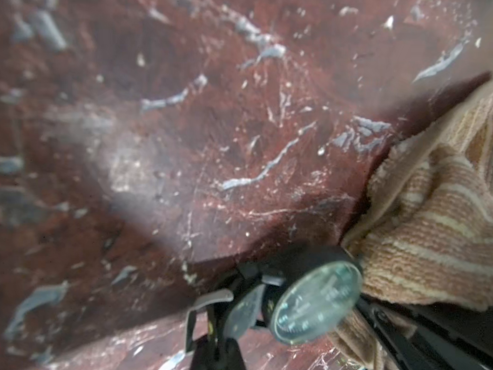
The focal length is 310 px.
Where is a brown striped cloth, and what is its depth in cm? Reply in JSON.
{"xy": [432, 239], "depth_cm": 12.0}
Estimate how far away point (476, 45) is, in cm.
13.8
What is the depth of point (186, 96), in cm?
6.9
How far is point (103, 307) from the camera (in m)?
0.08
